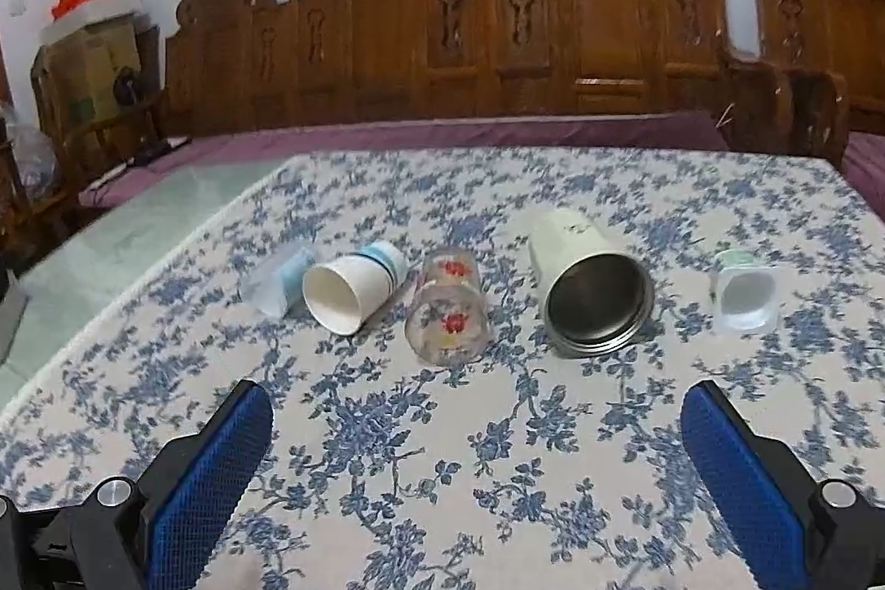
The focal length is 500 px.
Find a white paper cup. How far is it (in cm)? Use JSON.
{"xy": [345, 291], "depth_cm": 43.1}
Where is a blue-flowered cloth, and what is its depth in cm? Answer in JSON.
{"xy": [490, 556], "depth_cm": 25.1}
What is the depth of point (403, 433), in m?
0.342
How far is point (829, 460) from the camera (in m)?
0.260
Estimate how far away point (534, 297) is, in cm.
47.3
